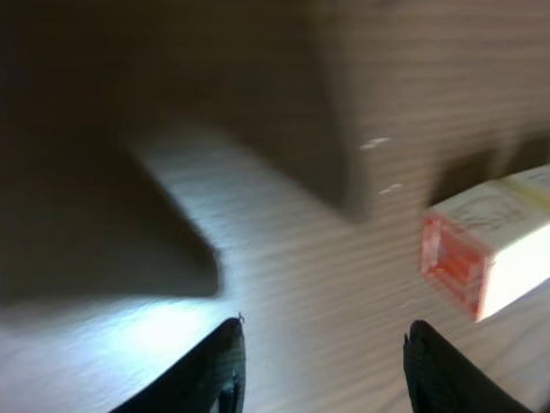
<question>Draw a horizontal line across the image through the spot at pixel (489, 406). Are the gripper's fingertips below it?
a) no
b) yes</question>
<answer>a</answer>
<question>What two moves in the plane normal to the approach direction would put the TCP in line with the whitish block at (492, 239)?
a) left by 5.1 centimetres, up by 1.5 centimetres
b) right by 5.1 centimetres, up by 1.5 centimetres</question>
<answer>b</answer>
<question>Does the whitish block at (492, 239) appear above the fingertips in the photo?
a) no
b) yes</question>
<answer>b</answer>
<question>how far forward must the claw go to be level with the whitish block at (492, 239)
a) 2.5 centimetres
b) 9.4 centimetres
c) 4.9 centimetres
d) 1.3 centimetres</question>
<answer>a</answer>
